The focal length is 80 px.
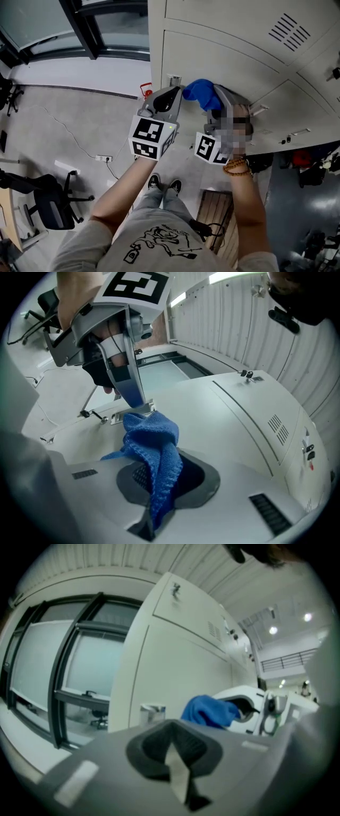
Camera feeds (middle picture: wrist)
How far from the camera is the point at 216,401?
0.540 ft

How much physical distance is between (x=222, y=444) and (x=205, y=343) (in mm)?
2747

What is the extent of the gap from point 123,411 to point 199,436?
0.17 m

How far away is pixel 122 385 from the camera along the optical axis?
87mm

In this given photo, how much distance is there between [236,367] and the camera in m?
1.15

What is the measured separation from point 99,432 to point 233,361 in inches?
82.05

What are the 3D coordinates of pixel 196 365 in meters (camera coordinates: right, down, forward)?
(0.756, -1.265, 2.145)

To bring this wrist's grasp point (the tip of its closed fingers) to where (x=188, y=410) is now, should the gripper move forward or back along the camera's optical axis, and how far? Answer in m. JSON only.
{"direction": "forward", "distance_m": 0.049}

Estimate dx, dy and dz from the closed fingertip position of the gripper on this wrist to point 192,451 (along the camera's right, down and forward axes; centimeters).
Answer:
(3.8, 1.1, 0.1)

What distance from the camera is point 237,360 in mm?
1228

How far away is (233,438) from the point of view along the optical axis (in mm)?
109

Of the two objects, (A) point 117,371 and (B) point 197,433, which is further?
(B) point 197,433

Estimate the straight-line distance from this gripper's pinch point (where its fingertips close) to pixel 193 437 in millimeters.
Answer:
46

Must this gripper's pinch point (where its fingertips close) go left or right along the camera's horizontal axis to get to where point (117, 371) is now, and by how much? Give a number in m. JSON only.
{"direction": "left", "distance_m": 0.050}

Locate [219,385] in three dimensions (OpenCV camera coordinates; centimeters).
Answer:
(13.5, -6.2, 19.9)

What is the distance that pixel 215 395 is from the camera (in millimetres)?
176

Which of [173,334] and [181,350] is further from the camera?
[173,334]

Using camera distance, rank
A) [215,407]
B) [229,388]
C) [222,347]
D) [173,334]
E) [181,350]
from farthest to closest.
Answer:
[173,334] → [181,350] → [222,347] → [229,388] → [215,407]

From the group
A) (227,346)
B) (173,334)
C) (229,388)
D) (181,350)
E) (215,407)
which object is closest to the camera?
(215,407)

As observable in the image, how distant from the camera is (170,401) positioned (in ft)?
0.58

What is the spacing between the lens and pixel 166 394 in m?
0.20

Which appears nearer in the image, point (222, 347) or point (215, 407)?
point (215, 407)

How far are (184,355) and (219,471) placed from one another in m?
3.24

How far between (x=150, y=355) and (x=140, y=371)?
1.25m

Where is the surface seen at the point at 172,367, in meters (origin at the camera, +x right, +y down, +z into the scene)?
(0.035, -1.197, 2.207)

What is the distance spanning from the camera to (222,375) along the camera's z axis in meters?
0.24

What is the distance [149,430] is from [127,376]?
0.07 m
